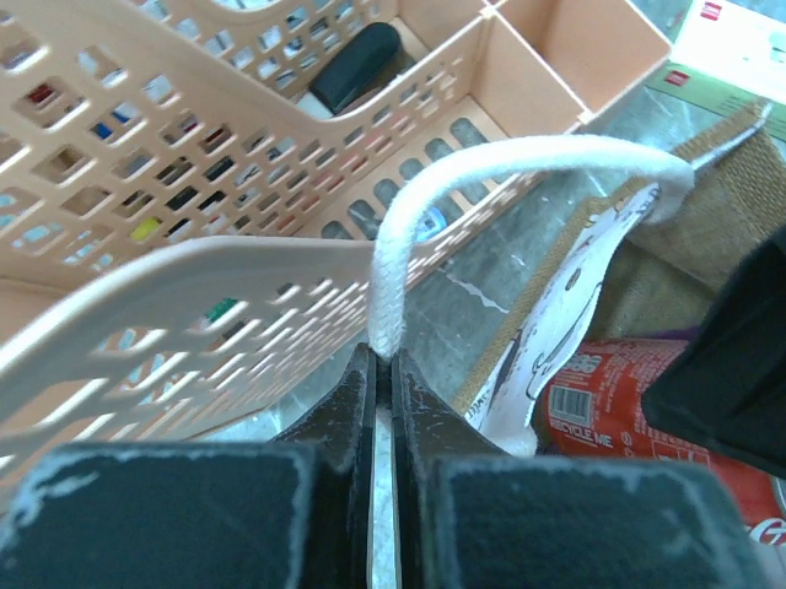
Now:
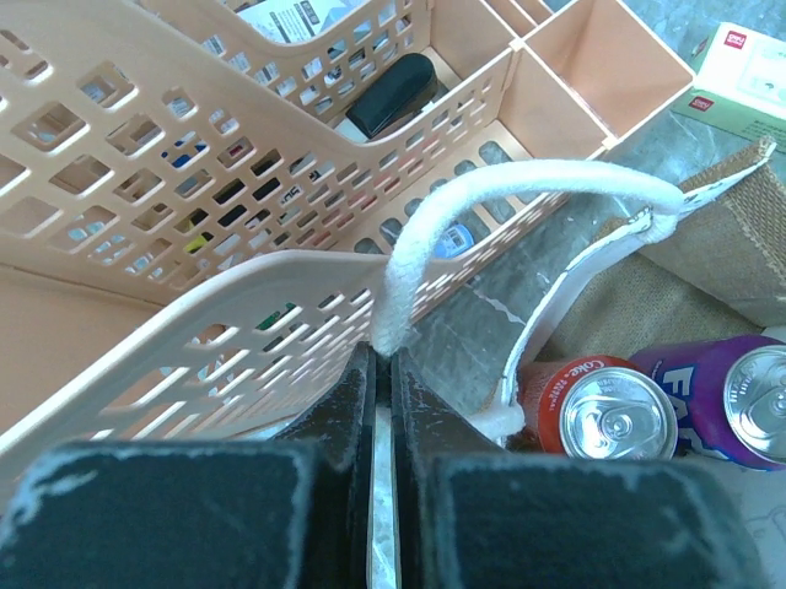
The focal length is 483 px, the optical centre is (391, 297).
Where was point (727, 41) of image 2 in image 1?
[703, 12]
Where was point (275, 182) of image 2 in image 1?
[228, 160]
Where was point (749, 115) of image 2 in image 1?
[725, 91]
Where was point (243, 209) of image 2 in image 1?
[194, 191]
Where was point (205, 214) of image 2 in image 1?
[149, 196]
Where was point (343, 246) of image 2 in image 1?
[309, 230]
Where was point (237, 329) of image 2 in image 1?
[163, 331]
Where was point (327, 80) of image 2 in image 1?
[287, 52]
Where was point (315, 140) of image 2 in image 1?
[274, 116]
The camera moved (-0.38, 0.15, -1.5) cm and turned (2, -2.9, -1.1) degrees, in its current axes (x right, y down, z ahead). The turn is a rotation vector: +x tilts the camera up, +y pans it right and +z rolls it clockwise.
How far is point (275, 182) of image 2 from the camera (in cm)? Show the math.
Same point in image 1: (228, 160)
Lens distortion: small
Corrected for the turn = (228, 160) rotated by (-2, 2.9, 1.1) degrees = (259, 177)
Disparity in x = 259 - 275 = -16 px
Pixels from centre = 259 - 391 = -132 px
Depth = (focal length · move right - pixels from centre · move ahead) / disparity = (483 · (-0.38) - (-132) · (-1.5)) / (-16) = (-183.54 - 198) / (-16) = -381.54 / (-16) = 23.8 cm
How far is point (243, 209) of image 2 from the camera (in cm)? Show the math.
Same point in image 1: (194, 191)
Lens distortion: small
Corrected for the turn = (194, 191) rotated by (-2, 2.9, 1.1) degrees = (225, 207)
Disparity in x = 225 - 243 = -18 px
Pixels from centre = 225 - 391 = -166 px
Depth = (focal length · move right - pixels from centre · move ahead) / disparity = (483 · (-0.38) - (-166) · (-1.5)) / (-18) = (-183.54 - 249) / (-18) = -432.54 / (-18) = 24.0 cm
